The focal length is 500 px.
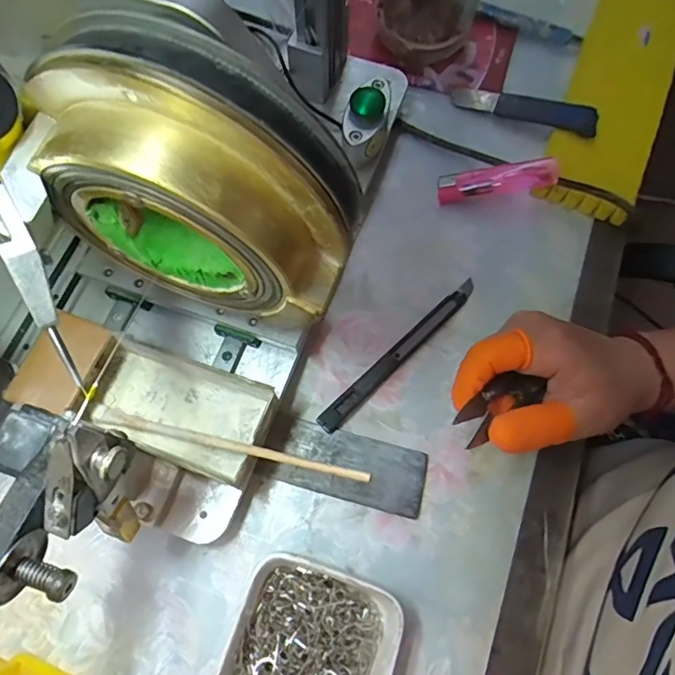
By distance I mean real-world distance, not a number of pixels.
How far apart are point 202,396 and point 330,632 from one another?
142 millimetres

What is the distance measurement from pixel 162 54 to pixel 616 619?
29.6 centimetres

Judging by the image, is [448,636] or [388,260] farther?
[388,260]

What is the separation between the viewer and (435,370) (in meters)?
0.32

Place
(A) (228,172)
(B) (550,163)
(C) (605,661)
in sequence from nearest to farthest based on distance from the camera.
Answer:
1. (A) (228,172)
2. (C) (605,661)
3. (B) (550,163)

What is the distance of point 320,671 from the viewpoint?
24.8 cm

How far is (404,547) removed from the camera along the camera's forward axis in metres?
0.28

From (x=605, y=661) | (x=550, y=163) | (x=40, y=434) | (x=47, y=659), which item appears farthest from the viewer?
(x=550, y=163)

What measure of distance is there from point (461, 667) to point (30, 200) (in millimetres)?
295

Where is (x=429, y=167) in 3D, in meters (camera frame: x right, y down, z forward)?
(0.068, -0.125, 0.369)

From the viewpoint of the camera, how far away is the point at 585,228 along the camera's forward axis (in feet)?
1.16

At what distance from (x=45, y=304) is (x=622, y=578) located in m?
0.29

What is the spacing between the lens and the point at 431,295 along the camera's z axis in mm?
335

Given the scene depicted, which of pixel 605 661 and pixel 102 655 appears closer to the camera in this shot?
pixel 605 661

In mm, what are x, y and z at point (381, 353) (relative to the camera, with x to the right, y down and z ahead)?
(28, 11, 324)

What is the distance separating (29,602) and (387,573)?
7.79 inches

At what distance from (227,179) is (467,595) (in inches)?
9.99

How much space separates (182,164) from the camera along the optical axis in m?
0.14

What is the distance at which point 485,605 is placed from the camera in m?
0.28

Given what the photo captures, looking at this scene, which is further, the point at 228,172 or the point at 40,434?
the point at 40,434

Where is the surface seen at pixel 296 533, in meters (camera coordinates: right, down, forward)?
(-0.024, 0.113, 0.289)

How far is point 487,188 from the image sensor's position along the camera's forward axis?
13.57 inches

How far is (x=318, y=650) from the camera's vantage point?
0.824ft
